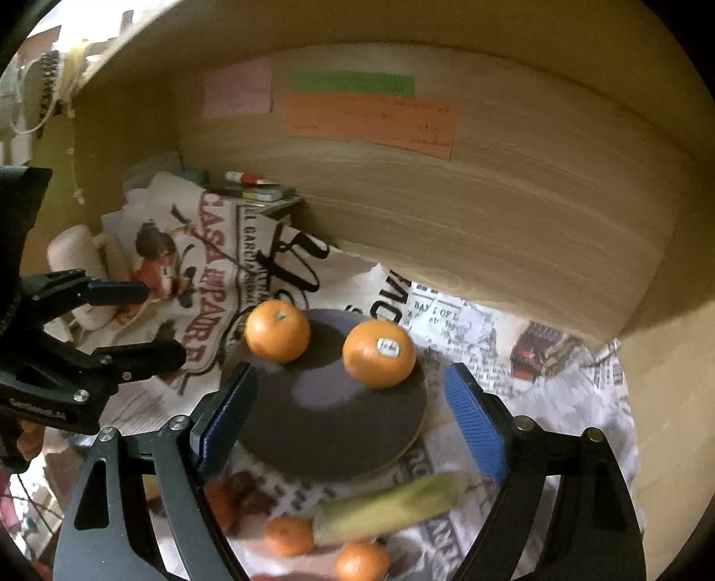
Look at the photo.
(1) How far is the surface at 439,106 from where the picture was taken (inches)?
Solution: 8.9in.
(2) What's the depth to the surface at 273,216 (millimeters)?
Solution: It's roughly 331mm from the lens.
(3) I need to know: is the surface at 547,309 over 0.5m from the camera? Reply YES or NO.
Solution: NO
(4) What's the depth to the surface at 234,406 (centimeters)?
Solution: 8.3cm, roughly.
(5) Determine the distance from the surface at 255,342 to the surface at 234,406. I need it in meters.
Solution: Roughly 0.174m in a straight line.
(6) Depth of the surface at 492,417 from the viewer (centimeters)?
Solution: 7.3cm, roughly.
